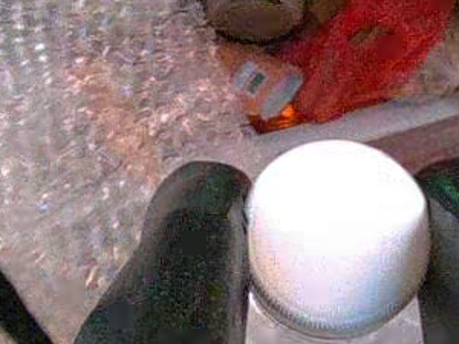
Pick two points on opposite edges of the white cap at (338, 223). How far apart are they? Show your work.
True size ≈ 2.9 cm
Endpoints: (333, 140), (345, 337)
Size in pixels = sqrt((345 - 333)^2 + (337 - 140)^2) = 197 px
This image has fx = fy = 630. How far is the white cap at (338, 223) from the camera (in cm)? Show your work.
Depth = focal length * true size / size in pixels = 630 * 2.9 / 197 = 9.3 cm
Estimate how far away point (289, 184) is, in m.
0.091
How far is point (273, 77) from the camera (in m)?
0.504
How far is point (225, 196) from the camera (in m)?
0.086
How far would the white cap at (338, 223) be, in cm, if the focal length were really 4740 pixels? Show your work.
Depth = focal length * true size / size in pixels = 4740 * 2.9 / 197 = 69.8 cm
